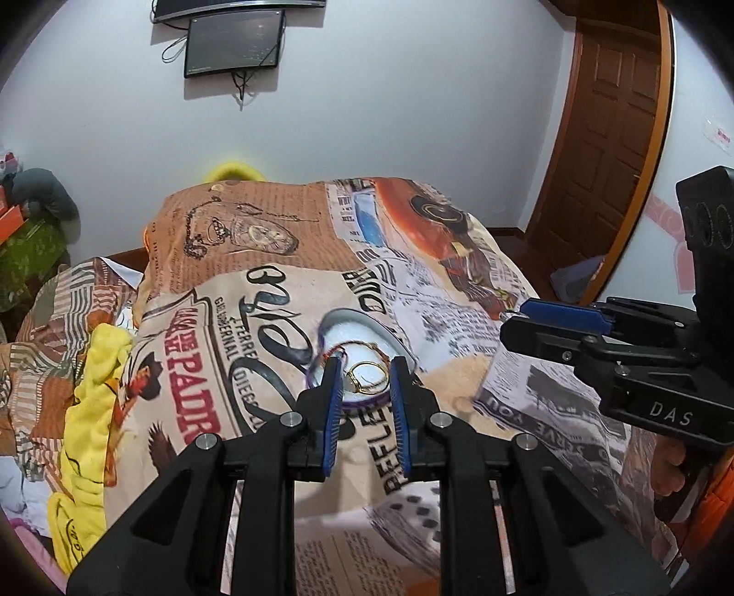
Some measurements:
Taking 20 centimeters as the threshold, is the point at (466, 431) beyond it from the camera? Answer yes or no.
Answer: no
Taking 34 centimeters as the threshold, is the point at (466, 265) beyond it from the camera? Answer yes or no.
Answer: yes
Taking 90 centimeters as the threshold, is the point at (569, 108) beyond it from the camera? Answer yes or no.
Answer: yes
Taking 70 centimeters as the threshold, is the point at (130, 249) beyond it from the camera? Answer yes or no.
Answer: yes
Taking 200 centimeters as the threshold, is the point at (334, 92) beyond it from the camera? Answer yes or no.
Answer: no
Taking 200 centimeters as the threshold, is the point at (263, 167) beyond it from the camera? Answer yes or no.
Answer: no
